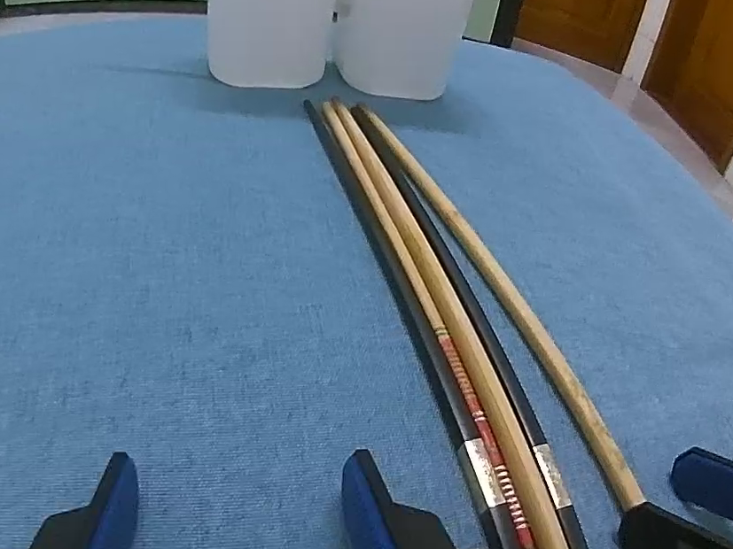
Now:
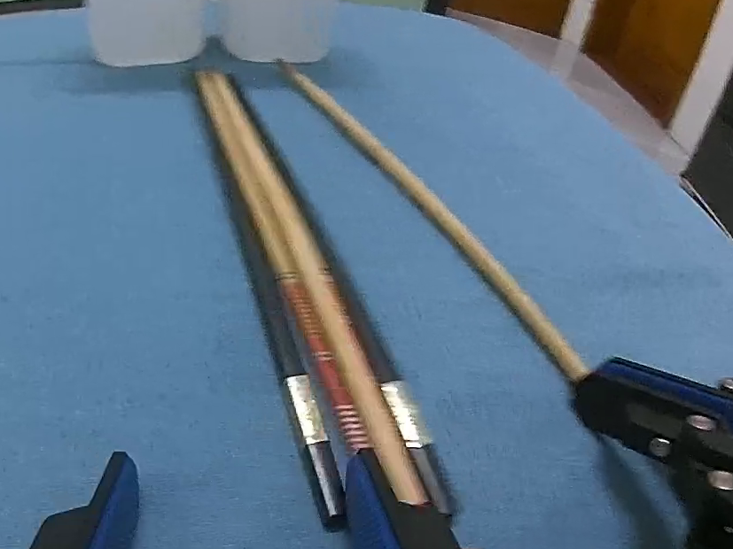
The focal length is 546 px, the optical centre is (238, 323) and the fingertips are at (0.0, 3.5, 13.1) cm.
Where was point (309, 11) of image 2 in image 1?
[431, 47]
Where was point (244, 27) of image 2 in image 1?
[364, 58]
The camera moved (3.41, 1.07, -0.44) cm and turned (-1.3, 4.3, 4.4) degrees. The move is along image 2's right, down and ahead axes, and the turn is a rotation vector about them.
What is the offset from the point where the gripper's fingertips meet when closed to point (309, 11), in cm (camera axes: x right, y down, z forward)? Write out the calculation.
Match in image 1: (431, 47)
Lens distortion: too large to triangulate
Estimated depth: about 26.4 cm
Right of the camera: about 3.9 cm
Down from the camera: about -17.3 cm
Offset = (right, down, depth) - fingertips = (3.9, -17.3, 26.4) - (0.0, 3.5, 13.1) = (3.9, -20.8, 13.3) cm
Would closing now pinch that exact spot? no
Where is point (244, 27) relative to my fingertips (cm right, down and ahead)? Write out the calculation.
Match in image 1: (364, 58)
Lens distortion: too large to triangulate
Estimated depth: about 27.4 cm
Right of the camera: about 0.3 cm
Down from the camera: about -16.7 cm
Offset = (right, down, depth) - fingertips = (0.3, -16.7, 27.4) - (0.0, 3.5, 13.1) = (0.3, -20.2, 14.3) cm
Would closing now pinch that exact spot? no
